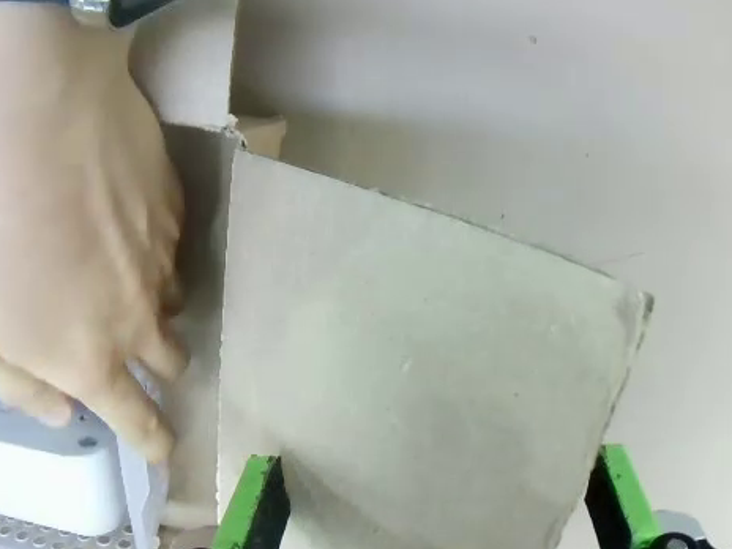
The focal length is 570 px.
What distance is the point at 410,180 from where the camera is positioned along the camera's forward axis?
0.863ft

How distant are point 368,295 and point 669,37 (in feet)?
0.742

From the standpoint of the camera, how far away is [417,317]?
11.7 cm

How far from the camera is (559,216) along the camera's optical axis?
10.57 inches

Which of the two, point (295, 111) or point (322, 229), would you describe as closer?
point (322, 229)

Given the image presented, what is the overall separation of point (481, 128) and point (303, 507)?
0.188m

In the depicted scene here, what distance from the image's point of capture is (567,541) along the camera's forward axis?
1.095ft

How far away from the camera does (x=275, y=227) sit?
14.4cm

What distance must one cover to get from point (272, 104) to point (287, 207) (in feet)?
0.427

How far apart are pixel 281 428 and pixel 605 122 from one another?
0.210 m

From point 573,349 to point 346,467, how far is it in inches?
2.51

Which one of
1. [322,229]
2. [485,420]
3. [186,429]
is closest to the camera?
[485,420]

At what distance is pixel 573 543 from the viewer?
335mm

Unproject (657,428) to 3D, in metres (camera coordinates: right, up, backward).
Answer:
(0.177, -0.093, -0.308)

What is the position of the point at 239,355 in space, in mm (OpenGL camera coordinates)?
(-37, -23, -162)

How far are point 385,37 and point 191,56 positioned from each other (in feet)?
0.399

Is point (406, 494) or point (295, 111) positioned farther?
point (295, 111)

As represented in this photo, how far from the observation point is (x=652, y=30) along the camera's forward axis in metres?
0.240

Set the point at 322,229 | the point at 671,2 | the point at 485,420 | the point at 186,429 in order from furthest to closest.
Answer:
1. the point at 186,429
2. the point at 671,2
3. the point at 322,229
4. the point at 485,420

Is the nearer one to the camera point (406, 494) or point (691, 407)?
point (406, 494)

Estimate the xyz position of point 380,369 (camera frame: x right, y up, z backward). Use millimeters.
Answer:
(3, -21, -124)

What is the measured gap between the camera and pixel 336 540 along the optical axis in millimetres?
129

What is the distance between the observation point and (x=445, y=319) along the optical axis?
4.36 inches
